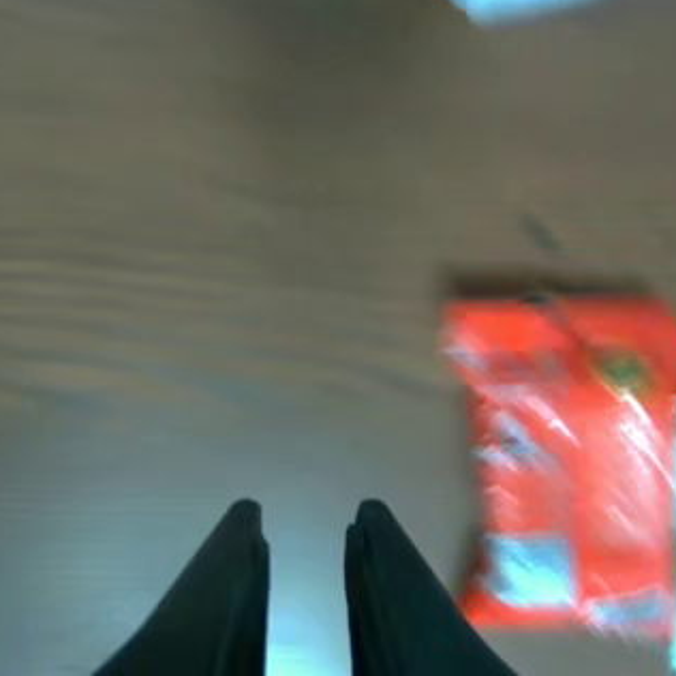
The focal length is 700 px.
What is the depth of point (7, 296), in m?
0.331
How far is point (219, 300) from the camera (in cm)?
34.0
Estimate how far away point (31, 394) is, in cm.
32.9
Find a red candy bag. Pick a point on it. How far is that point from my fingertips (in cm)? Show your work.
Where the fingertips would meet: pixel (293, 537), depth: about 9.5 cm
Red candy bag: pixel (574, 366), depth: about 33.5 cm
Forward = object depth - fingertip depth = 33.5 - 9.5 = 24.0 cm
Right of the fingertips: about 13.3 cm
Down from the fingertips: about 0.3 cm
Total distance = sqrt(forward^2 + right^2 + down^2) = sqrt(24.0^2 + 13.3^2 + 0.3^2) = 27.4 cm
